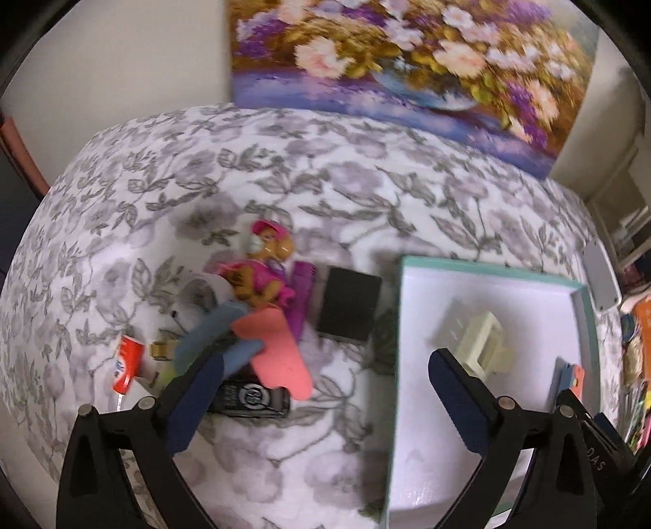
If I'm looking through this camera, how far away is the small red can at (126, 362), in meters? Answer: 0.156 meters
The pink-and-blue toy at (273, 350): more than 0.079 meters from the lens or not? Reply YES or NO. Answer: YES
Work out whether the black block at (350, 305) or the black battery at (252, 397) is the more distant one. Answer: the black block
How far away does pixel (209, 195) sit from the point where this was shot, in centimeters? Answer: 25.4 centimeters
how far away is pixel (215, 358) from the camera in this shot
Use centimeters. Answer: 9.8 centimeters
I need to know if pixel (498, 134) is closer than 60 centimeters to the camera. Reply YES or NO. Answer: YES
